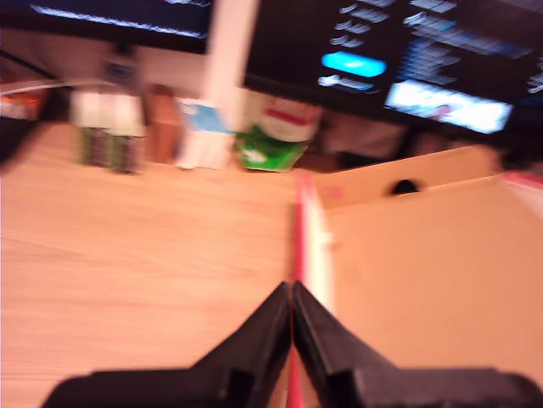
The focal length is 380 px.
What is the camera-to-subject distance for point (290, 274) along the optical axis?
0.37 meters

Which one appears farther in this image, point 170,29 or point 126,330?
point 170,29

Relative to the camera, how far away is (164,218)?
39.6 cm

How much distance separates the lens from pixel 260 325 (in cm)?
9.8

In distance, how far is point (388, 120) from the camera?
19.60 inches

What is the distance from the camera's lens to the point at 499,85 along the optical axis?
1.566ft

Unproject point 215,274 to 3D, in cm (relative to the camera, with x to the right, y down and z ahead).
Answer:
(-5.9, 5.6, 34.3)

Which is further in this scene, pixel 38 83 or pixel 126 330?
pixel 38 83

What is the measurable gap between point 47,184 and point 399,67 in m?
0.42

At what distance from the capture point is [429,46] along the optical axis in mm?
457

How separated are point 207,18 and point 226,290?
0.36 m

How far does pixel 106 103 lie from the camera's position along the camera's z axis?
19.14 inches

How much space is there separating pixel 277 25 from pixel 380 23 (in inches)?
4.65

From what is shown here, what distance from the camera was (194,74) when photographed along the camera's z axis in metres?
0.57

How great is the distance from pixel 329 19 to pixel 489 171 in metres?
0.24

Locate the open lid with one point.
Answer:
(299, 229)

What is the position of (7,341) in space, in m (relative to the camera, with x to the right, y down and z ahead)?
(-0.176, 0.083, 0.247)

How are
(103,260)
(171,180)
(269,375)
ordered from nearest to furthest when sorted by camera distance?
(269,375) → (103,260) → (171,180)
